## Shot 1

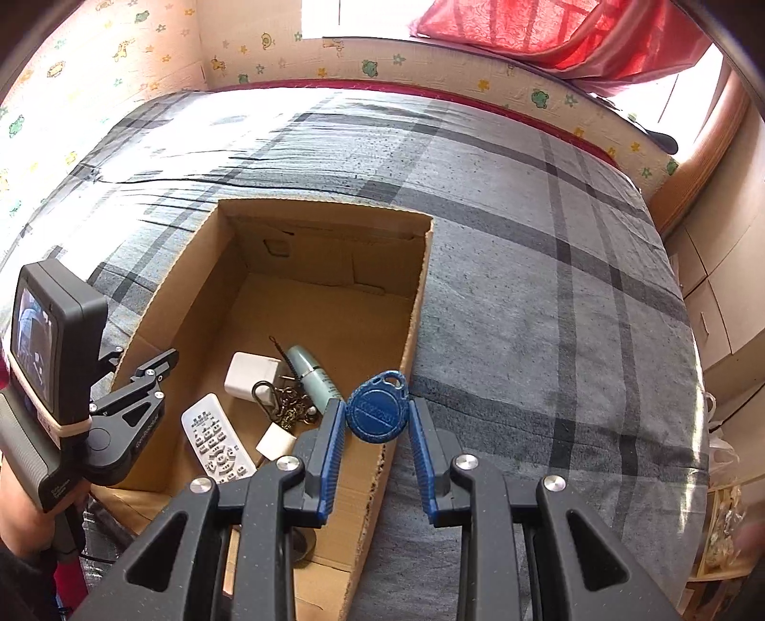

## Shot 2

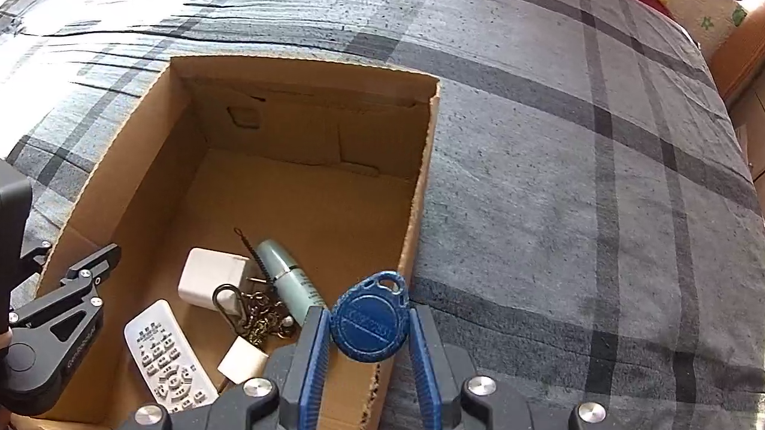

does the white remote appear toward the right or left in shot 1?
left
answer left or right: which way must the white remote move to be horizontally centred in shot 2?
right
